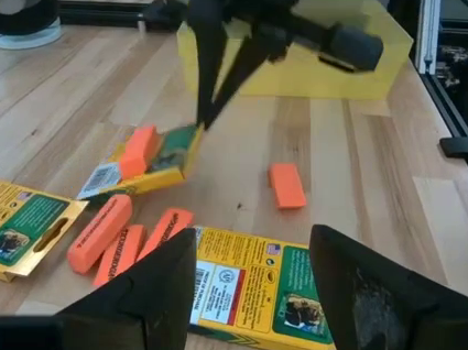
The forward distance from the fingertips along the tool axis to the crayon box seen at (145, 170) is 16 cm.
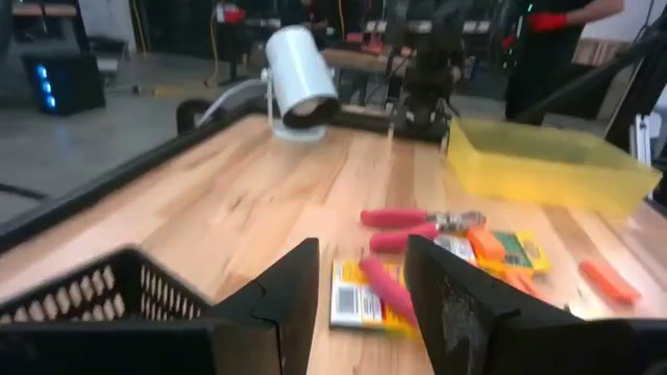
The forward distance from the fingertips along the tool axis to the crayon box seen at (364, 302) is 14 cm.
